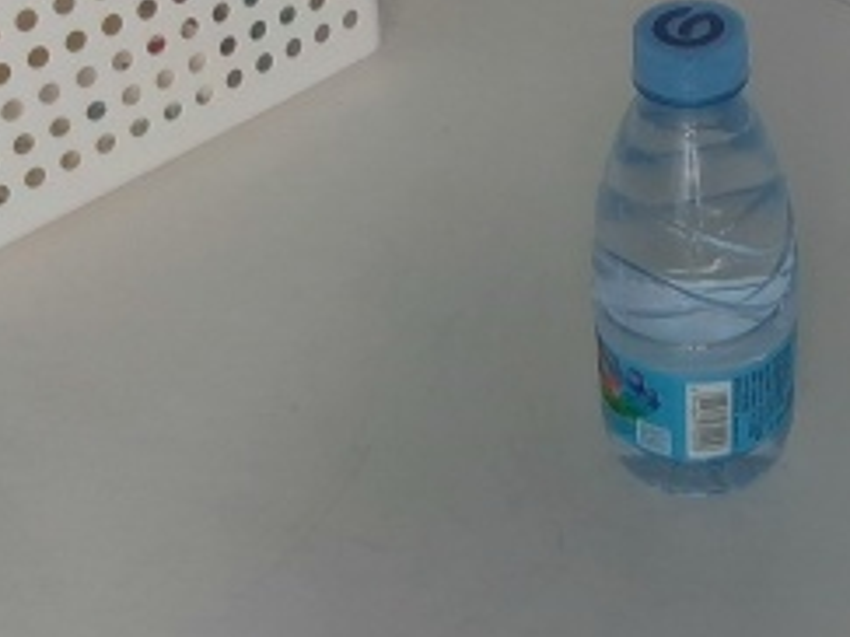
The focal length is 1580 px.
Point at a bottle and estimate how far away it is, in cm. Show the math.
Pixel: (694, 197)
Opposite edges: (596, 246), (792, 246)
Size in pixels = 792 − 596 = 196 px
Real size ≈ 5.7 cm
Distance = focal length × real size / size in pixels = 1580 × 5.7 / 196 = 45.9 cm
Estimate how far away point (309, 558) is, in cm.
51.6
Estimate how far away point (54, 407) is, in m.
0.566
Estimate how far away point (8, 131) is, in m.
0.589
